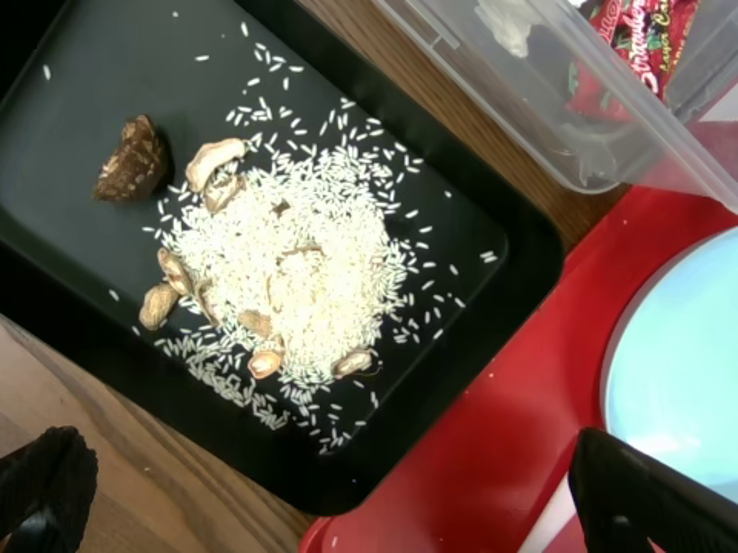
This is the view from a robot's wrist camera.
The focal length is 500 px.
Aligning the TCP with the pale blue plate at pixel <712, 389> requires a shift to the right.
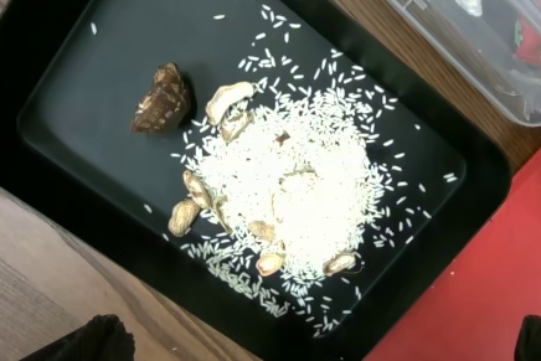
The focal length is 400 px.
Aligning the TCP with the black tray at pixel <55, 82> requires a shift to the left.
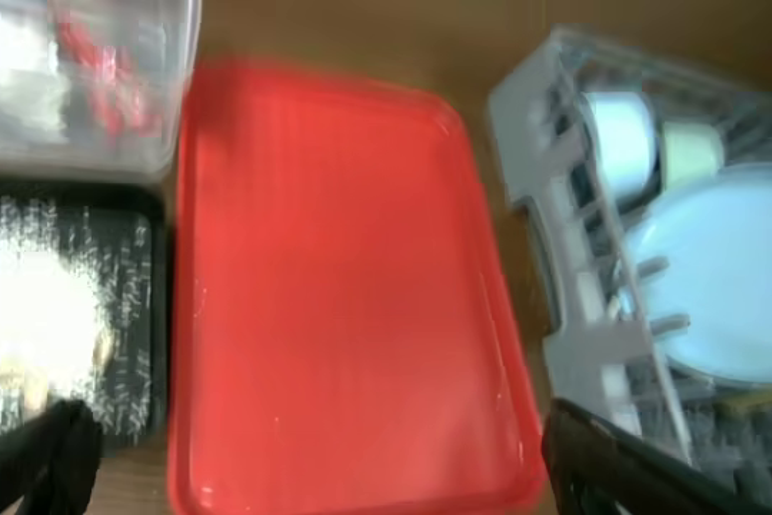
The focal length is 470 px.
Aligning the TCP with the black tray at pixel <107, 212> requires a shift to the left.
